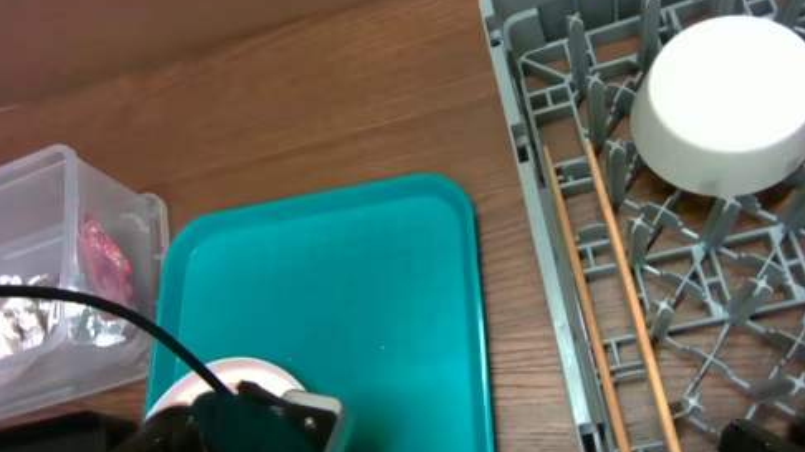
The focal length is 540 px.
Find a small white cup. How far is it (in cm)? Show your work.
Location: (726, 103)
Edges: (715, 196), (735, 15)
Span in pixels = √((735 − 715)² + (196 − 15)²) = 182 px
True span ≈ 11.5 cm
Distance from the camera = focal length × true span / span in pixels = 540 × 11.5 / 182 = 34.1 cm
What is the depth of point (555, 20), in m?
0.441
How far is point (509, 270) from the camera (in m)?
0.425
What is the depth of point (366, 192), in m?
0.478
